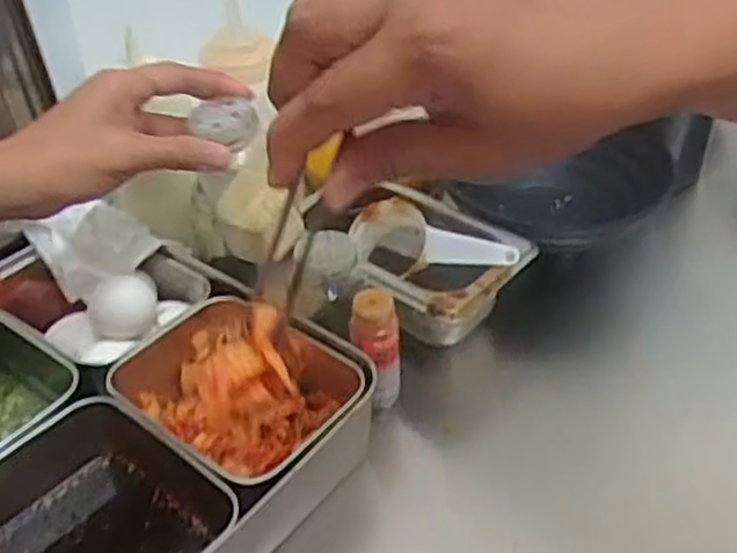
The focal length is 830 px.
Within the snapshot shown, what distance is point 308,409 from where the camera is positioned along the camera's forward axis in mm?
529

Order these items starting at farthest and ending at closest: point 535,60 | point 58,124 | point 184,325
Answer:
point 184,325 > point 58,124 > point 535,60

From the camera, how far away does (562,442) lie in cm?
60.5

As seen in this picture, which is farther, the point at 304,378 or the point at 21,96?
the point at 21,96

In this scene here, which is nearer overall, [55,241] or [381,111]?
[381,111]

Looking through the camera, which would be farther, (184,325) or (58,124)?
(184,325)

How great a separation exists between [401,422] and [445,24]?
1.266ft

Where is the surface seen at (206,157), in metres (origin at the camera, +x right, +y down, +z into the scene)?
(-0.092, -0.068, 0.466)

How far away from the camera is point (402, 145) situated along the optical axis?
0.821 feet

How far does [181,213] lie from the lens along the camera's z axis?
1.926 ft

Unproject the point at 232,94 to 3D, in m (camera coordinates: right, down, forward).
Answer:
(-0.081, -0.108, 0.488)

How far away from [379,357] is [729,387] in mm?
291

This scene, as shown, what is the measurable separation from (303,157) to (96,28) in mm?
471

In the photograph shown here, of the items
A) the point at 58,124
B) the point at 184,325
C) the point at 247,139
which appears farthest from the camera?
the point at 184,325

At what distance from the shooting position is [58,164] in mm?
413

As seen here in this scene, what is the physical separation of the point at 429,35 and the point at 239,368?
0.120 meters

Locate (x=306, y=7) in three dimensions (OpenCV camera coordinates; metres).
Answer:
(-0.018, -0.080, 0.242)

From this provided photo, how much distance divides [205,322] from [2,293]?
147 millimetres

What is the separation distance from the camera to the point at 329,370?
0.521 meters

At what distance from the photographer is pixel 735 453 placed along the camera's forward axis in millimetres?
616

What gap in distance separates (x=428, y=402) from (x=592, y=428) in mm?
129

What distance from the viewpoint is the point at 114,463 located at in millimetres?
497

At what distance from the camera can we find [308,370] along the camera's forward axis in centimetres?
52.1
